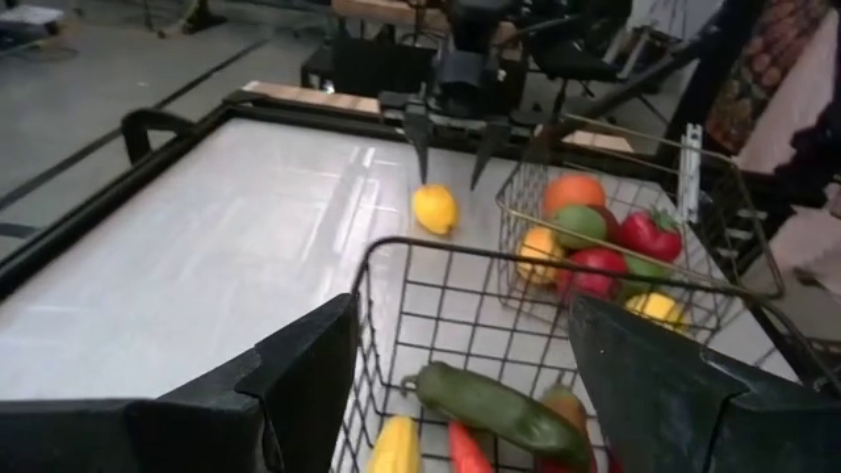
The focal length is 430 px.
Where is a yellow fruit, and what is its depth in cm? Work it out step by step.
Position in the image: (434, 202)
Edges: (417, 189), (454, 227)
Size in pixels = √((454 − 417)² + (227 − 189)²) = 53 px
True size ≈ 6.3 cm
Distance = focal length × true size ÷ size in pixels = 430 × 6.3 ÷ 53 = 51.1 cm
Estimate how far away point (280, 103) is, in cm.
74.7
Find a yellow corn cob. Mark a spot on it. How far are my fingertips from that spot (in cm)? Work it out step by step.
Where the fingertips would meet: at (464, 315), depth ≈ 11.0 cm
Yellow corn cob: at (404, 448), depth ≈ 26.2 cm
Ahead = object depth − fingertip depth = 26.2 − 11.0 = 15.2 cm
Right of the fingertips ≈ -2.3 cm
Down from the fingertips ≈ 10.9 cm
Distance = √(ahead² + right² + down²) = √(15.2² + (-2.3)² + 10.9²) = 18.8 cm
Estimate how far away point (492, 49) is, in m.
0.45
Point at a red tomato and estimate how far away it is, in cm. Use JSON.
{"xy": [649, 235], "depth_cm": 46.2}
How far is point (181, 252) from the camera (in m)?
0.43
